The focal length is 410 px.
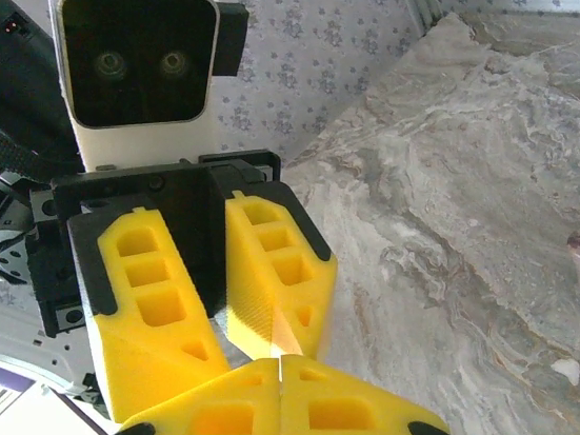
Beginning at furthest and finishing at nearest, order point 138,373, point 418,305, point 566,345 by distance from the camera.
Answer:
point 418,305 > point 566,345 > point 138,373

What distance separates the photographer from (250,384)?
7.8cm

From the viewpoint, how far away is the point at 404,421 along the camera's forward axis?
0.06 m

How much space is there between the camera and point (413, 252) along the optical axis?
494 millimetres

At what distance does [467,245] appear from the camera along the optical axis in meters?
0.46

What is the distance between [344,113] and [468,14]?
273 millimetres

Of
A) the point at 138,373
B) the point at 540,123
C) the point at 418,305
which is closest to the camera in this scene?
the point at 138,373

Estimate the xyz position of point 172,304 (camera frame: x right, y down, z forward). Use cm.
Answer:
(-3.0, 2.2, 10.4)

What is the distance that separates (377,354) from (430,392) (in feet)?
0.22

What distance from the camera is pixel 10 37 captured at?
17.6 centimetres

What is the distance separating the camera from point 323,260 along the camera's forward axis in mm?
121

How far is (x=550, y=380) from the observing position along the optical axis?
1.134 ft

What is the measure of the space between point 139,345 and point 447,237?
44.6 cm

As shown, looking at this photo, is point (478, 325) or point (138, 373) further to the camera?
point (478, 325)

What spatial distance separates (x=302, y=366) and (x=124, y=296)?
0.05 m

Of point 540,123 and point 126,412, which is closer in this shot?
point 126,412

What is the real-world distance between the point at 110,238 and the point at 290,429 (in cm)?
7.7

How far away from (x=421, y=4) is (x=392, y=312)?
625 mm

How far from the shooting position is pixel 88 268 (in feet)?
0.34

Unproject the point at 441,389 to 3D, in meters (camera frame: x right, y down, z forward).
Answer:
(0.142, 0.161, 0.386)

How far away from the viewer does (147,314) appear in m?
0.10

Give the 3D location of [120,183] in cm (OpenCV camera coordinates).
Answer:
(-5.6, -1.1, 13.4)

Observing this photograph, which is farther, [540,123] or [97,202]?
[540,123]
